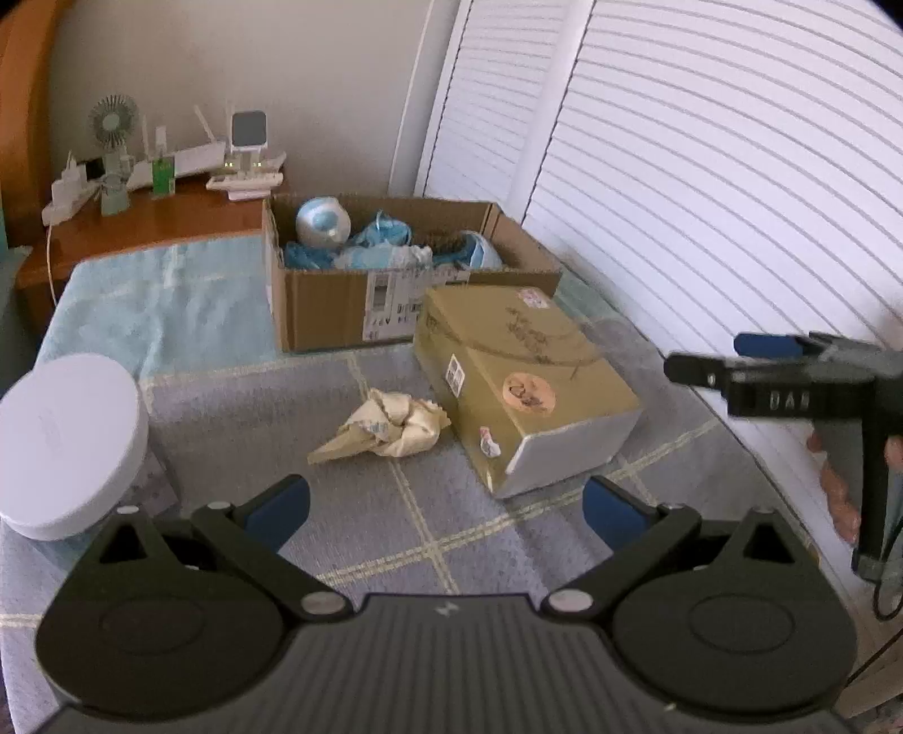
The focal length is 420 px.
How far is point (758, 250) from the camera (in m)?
0.297
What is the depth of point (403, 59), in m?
0.757
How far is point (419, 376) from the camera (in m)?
0.298
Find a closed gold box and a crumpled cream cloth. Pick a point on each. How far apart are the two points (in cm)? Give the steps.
Closed gold box: at (524, 378), depth ≈ 22.6 cm
Crumpled cream cloth: at (390, 424), depth ≈ 22.6 cm
Offset across the image ≈ 7.7 cm
Depth offset = 22.6 − 22.6 = 0.0 cm
Distance = √(offset across the image² + depth offset²) = √(7.7² + 0.0²) = 7.7 cm
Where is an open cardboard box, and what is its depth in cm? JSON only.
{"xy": [338, 305], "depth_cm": 26.9}
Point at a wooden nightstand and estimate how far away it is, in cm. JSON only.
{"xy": [141, 225], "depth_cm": 48.9}
